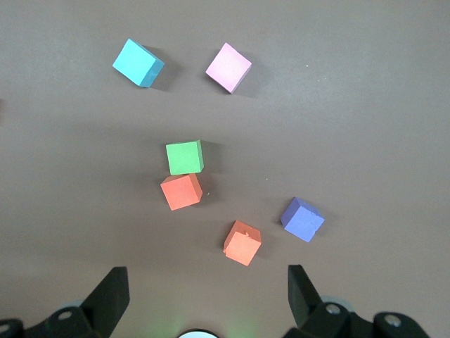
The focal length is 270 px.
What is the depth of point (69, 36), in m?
0.541
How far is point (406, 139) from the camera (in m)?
0.545
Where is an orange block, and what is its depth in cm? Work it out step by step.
Pixel: (181, 189)
Opposite edges: (165, 195), (199, 184)
Apparent span = sqrt((199 - 165)^2 + (195 - 184)^2) = 36 px
Physical span ≈ 7.3 cm
Depth = focal length * physical span / apparent span = 270 * 7.3 / 36 = 54.8 cm
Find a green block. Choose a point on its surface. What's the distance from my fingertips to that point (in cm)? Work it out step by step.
Where the fingertips would meet: pixel (208, 269), depth ≈ 16.4 cm
Green block: pixel (185, 156), depth ≈ 52.3 cm
Forward = object depth - fingertip depth = 52.3 - 16.4 = 35.9 cm
Right of the fingertips ≈ -6.9 cm
Down from the fingertips ≈ -8.5 cm
Straight-line distance = sqrt(forward^2 + right^2 + down^2) = sqrt(35.9^2 + (-6.9)^2 + (-8.5)^2) = 37.5 cm
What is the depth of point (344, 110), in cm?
54.0
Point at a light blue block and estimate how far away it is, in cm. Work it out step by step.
Pixel: (135, 61)
Opposite edges: (120, 51), (155, 77)
Apparent span = sqrt((155 - 120)^2 + (77 - 51)^2) = 44 px
Physical span ≈ 7.6 cm
Depth = focal length * physical span / apparent span = 270 * 7.6 / 44 = 46.6 cm
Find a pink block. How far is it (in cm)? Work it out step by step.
Pixel: (228, 67)
Opposite edges: (218, 82), (239, 53)
Apparent span = sqrt((239 - 218)^2 + (82 - 53)^2) = 36 px
Physical span ≈ 6.0 cm
Depth = focal length * physical span / apparent span = 270 * 6.0 / 36 = 45.0 cm
